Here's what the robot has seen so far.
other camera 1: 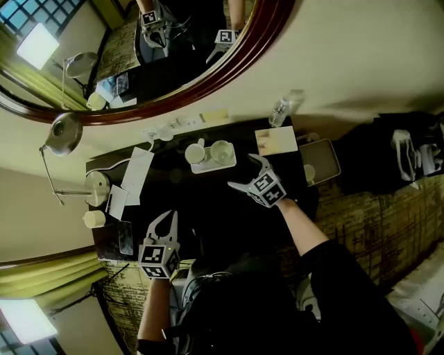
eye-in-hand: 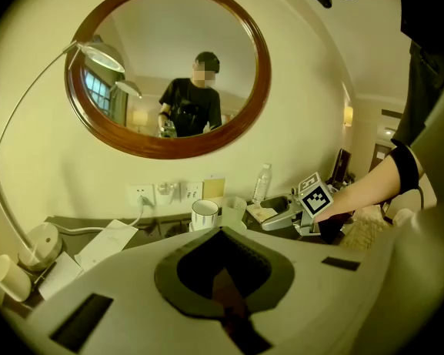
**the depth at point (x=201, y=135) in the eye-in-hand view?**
38.4 centimetres.

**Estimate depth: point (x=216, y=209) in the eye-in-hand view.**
The depth is 34.1 centimetres.

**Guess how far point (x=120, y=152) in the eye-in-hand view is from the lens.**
Depth: 29.6 centimetres.

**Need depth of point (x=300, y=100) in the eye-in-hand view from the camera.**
Close to 57.8 centimetres.

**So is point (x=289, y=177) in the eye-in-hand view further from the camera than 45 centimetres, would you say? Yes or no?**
Yes

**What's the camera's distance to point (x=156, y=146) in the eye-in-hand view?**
It's about 32.5 centimetres away.

